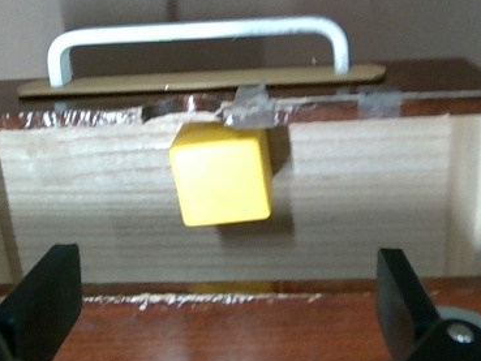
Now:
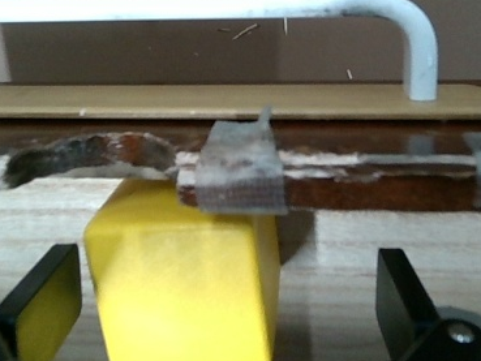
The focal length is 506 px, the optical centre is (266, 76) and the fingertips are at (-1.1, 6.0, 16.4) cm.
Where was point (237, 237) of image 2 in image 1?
[251, 144]
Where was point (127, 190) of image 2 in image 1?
[187, 129]
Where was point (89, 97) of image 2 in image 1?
[167, 79]
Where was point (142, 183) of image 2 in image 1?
[195, 124]
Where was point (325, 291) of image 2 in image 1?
[299, 190]
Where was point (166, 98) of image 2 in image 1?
[209, 78]
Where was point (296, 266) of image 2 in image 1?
[282, 175]
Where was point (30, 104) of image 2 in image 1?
[137, 84]
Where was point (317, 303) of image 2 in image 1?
[295, 197]
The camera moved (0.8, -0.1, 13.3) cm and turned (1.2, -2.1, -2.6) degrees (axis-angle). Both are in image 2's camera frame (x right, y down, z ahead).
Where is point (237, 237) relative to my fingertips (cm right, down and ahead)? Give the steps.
Same point in image 1: (251, 144)
Lens distortion: small
Without the rotation = (251, 144) rotated by (-1.2, 2.1, 2.6) degrees = (266, 154)
Parallax in y = 154 − 237 = -83 px
Pixels from centre = 154 − 76 = 78 px
Depth = (focal length × move down − pixels from centre × move ahead) / parallax = (506 × (-0.1) − 78 × 13.3) / (-83) = (-50.6 − 1037.4) / (-83) = -1088 / (-83) = 13.1 cm
Right of the camera = (x − centre x) × depth / focal length = (237 − 266) × 13.1 / 506 = -0.8 cm
Down from the camera = (y − centre y) × depth / focal length = (237 − 76) × 13.1 / 506 = 4.2 cm
Offset = (right, down, depth) − fingertips = (-0.8, 4.2, 13.1) − (-1.1, 6.0, 16.4) = (0.3, -1.8, -3.3) cm
Between the fingers? no
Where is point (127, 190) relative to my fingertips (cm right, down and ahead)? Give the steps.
Same point in image 1: (187, 129)
Lens distortion: small
Without the rotation = (187, 129) rotated by (-1.2, 2.1, 2.6) degrees = (203, 136)
Parallax in x = 203 − 127 = 76 px
Pixels from centre = 203 − 266 = -63 px
Depth = (focal length × move right − pixels from centre × move ahead) / parallax = (506 × 0.8 − (-63) × 13.3) / 76 = (404.8 − (-837.9)) / 76 = 1242.7 / 76 = 16.4 cm
Right of the camera = (x − centre x) × depth / focal length = (127 − 266) × 16.4 / 506 = -4.5 cm
Down from the camera = (y − centre y) × depth / focal length = (190 − 76) × 16.4 / 506 = 3.7 cm
Offset = (right, down, depth) − fingertips = (-4.5, 3.7, 16.4) − (-1.1, 6.0, 16.4) = (-3.4, -2.3, 0.0) cm
Between the fingers? no
